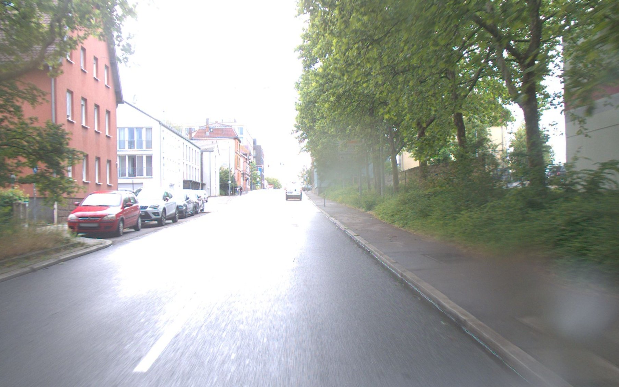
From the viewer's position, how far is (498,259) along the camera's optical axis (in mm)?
10635

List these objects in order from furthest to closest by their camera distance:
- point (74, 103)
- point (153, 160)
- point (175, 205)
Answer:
point (153, 160) → point (74, 103) → point (175, 205)

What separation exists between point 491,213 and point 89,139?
2514 centimetres

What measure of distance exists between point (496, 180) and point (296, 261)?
28.6 feet

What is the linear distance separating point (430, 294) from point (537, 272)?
7.10ft

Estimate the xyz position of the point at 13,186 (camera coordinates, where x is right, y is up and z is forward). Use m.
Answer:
(-6.46, 0.15, 12.10)

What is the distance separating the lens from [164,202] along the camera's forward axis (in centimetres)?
2351

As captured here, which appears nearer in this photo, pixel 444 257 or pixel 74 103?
pixel 444 257

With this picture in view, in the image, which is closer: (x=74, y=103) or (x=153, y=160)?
(x=74, y=103)

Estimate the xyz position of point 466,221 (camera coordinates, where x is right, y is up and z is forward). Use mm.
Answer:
(4001, -674, 14222)

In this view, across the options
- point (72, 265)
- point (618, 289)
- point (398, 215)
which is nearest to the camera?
point (618, 289)

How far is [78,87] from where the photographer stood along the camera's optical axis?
98.4 feet

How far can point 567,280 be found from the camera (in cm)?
815

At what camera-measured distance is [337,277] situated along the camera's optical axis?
9.80 meters

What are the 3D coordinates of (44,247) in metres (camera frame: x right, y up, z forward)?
(-5.61, -1.09, 11.72)

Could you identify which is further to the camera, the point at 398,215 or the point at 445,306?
the point at 398,215

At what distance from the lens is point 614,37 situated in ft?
19.5

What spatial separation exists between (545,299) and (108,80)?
33.4 meters

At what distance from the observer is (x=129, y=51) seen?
15995 mm

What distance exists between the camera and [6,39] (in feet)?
41.7

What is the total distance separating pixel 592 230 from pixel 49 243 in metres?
10.7

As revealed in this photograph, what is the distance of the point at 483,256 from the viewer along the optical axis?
442 inches

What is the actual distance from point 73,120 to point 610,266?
1097 inches
